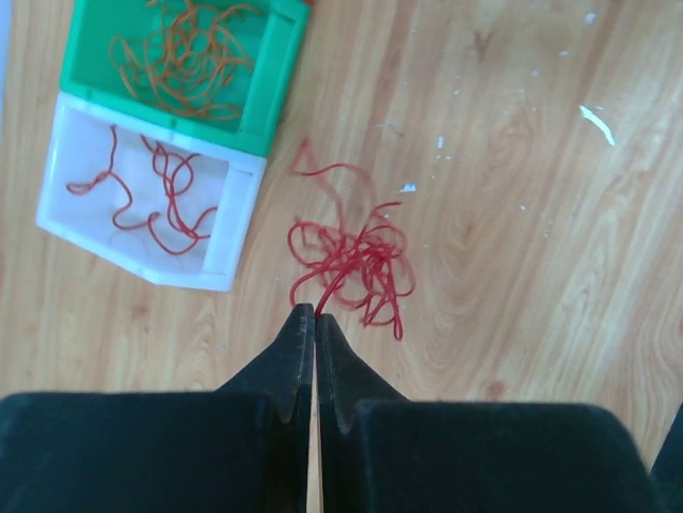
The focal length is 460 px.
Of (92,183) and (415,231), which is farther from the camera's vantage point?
(92,183)

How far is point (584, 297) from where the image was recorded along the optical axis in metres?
0.34

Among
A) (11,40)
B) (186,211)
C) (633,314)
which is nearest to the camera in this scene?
(633,314)

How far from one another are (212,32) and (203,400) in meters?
0.43

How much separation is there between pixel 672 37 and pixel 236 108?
1.057 feet

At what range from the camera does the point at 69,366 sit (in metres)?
0.51

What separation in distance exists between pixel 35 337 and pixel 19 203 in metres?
0.16

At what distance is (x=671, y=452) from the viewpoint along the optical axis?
0.34 metres

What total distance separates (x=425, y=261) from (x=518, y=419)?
0.34 meters

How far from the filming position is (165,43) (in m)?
0.41

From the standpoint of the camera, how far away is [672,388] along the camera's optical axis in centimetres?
32.9

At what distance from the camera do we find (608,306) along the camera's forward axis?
0.34 meters

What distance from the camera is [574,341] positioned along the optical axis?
34.6cm

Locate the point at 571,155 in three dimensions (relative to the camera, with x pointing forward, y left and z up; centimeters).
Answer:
(33.5, -16.3, 7.1)

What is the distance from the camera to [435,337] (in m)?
0.38

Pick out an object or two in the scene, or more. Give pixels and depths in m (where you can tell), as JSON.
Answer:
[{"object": "table", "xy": [540, 247], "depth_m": 0.347}, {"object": "white bin", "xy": [231, 230], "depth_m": 0.385}, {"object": "green bin", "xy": [279, 80], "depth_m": 0.361}, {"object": "single red strand", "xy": [331, 292]}]

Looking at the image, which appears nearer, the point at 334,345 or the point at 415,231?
the point at 334,345

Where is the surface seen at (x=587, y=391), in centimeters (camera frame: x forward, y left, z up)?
(34.7, -18.1, -10.0)
